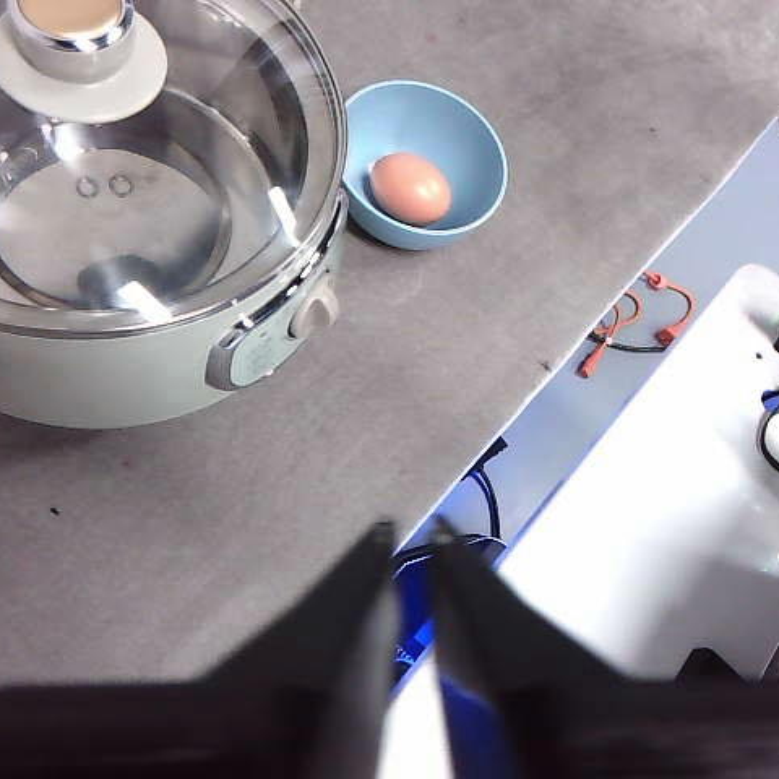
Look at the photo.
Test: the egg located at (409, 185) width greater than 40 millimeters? yes
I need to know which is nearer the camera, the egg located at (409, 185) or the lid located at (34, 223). Depth-wise, of the egg located at (409, 185) and the lid located at (34, 223), the nearer is the lid.
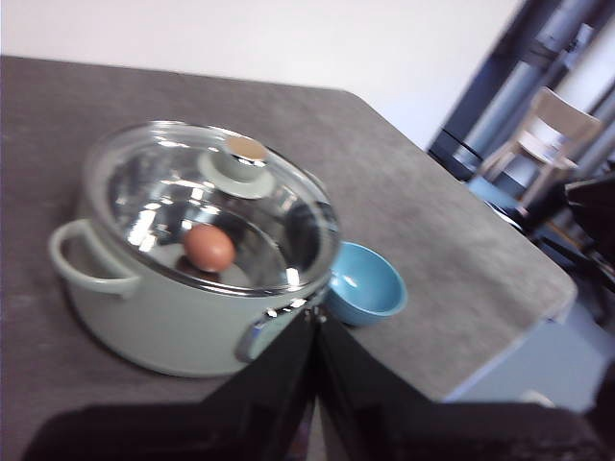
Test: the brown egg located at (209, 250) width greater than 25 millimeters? yes
